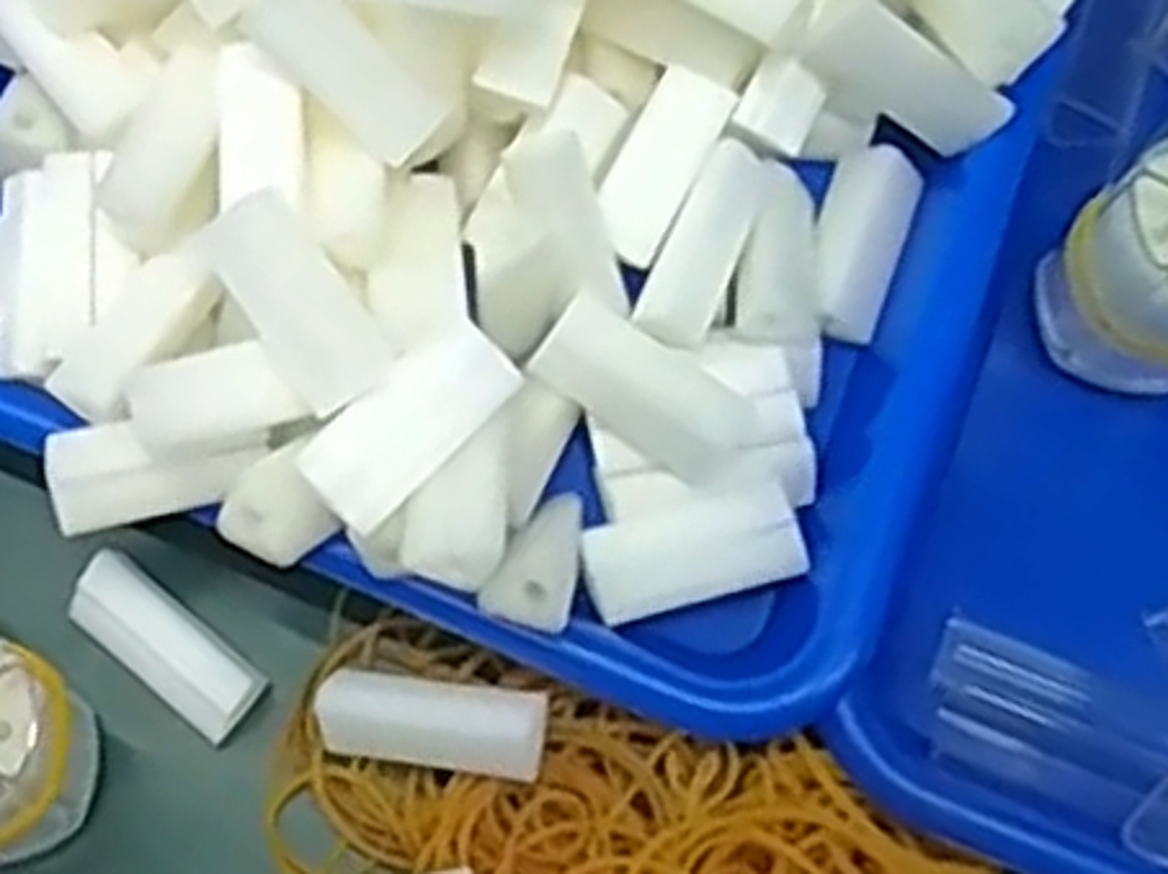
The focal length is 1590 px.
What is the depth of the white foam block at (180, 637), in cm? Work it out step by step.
Edges: (81, 570), (248, 716)
True size ≈ 4.9 cm
Size in the image = sqrt((248 - 81)^2 + (716 - 570)^2) = 222 px
Depth = focal length * true size / size in the image = 1590 * 4.9 / 222 = 35.1 cm
